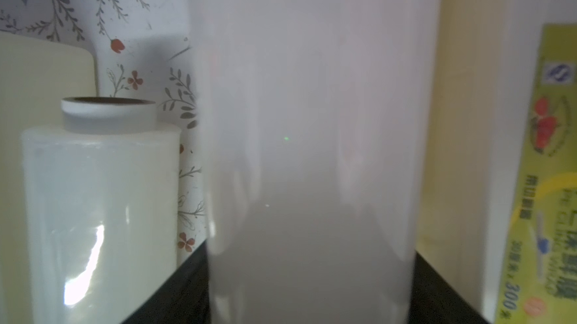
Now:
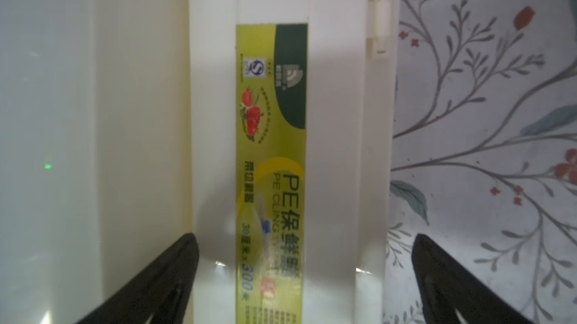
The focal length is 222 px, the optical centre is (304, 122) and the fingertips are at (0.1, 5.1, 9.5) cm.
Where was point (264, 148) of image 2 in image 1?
[555, 162]
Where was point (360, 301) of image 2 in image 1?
out of view
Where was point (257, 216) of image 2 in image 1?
[533, 233]
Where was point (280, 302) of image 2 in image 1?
[549, 322]
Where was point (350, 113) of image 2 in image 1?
out of view
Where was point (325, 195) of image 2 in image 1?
out of view
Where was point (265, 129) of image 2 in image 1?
[560, 141]
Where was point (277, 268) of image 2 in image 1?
[551, 289]
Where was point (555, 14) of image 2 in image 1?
out of view
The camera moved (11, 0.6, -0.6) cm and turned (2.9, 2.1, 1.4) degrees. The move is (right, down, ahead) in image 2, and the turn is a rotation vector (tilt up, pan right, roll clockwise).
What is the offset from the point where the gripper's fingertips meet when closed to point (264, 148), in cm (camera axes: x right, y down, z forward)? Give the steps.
Match in image 1: (555, 162)
Lens distortion: small
Corrected for the turn = (555, 162) rotated by (-2.9, -2.1, -1.4) degrees = (540, 166)
Parallax in x = 540 - 264 = 276 px
Pixels from centre = 540 - 304 = 236 px
Depth = (focal length · move right - pixels from centre · move ahead) / parallax = (222 · 11 - 236 · (-0.6)) / 276 = (2442 - (-141.6)) / 276 = 2583.6 / 276 = 9.4 cm
Right of the camera = (x - centre x) · depth / focal length = (264 - 304) · 9.4 / 222 = -1.7 cm
Down from the camera = (y - centre y) · depth / focal length = (148 - 122) · 9.4 / 222 = 1.1 cm
From the fingertips = (right, down, depth) - fingertips = (-1.7, 1.1, 9.4) - (0.1, 5.1, 9.5) = (-1.8, -4.0, -0.1) cm
Would closing now pinch that exact spot? no
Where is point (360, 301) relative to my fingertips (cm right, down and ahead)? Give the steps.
Match in image 1: out of view, so can't triangulate
Depth by eye ≈ 9.4 cm
Right of the camera ≈ 2.4 cm
Down from the camera ≈ 7.1 cm
From the fingertips = (right, down, depth) - fingertips = (2.4, 7.1, 9.4) - (0.1, 5.1, 9.5) = (2.3, 2.0, -0.1) cm
Would closing now pinch that exact spot? maybe
